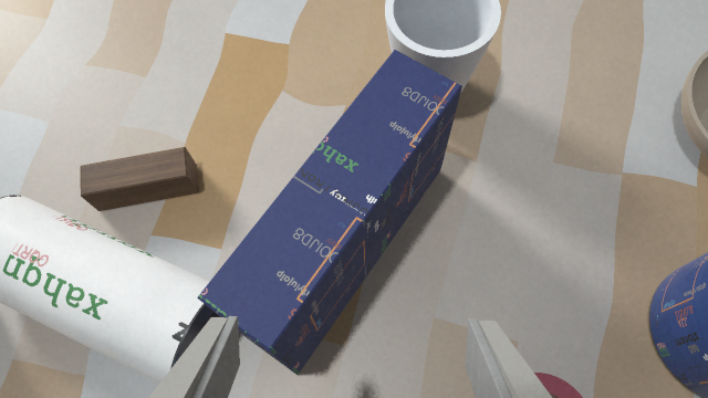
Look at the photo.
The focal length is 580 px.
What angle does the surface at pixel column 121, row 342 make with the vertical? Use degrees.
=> 49 degrees
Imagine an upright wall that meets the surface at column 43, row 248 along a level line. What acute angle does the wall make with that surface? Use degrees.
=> 78 degrees
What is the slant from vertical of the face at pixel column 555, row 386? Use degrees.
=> 90 degrees
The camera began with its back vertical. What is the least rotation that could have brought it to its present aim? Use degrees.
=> 68 degrees
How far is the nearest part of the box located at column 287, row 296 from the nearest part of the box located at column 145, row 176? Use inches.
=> 2.9 inches
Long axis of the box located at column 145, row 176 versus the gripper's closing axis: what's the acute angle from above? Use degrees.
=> 11 degrees
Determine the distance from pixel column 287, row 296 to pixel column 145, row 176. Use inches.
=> 5.5 inches
